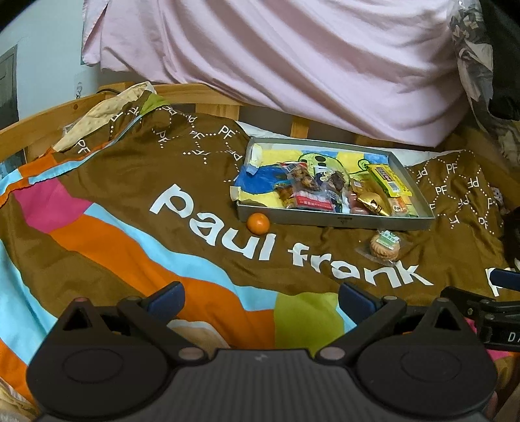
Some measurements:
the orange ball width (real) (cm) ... 3.3
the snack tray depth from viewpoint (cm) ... 36.0
